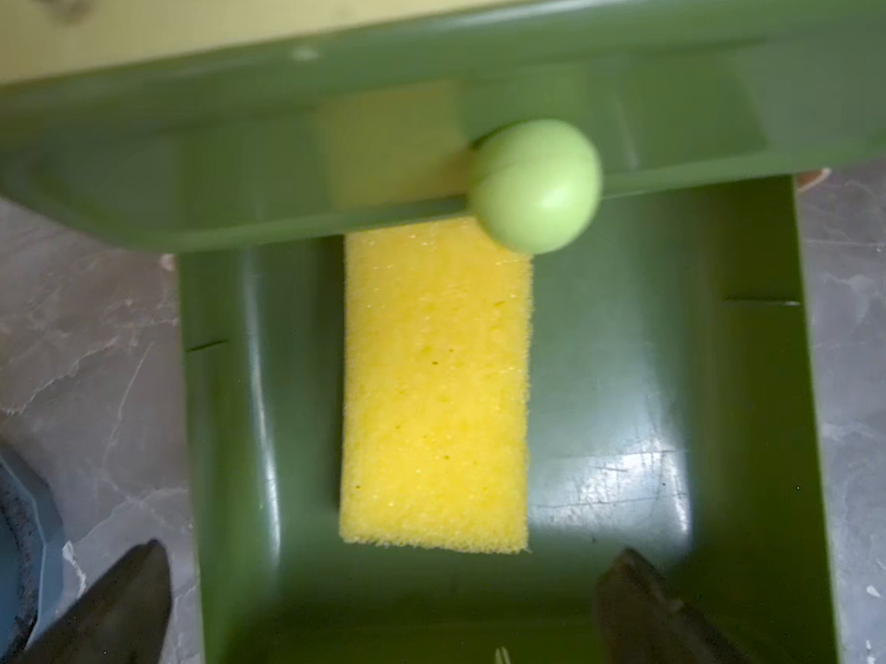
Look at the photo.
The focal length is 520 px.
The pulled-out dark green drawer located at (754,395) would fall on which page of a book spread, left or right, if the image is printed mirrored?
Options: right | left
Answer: left
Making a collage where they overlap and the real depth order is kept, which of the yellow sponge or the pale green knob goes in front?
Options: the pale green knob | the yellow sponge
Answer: the pale green knob
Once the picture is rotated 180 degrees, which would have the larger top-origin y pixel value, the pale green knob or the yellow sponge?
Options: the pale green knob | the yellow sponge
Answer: the pale green knob
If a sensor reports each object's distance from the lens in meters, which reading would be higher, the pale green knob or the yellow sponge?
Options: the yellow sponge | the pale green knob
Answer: the yellow sponge
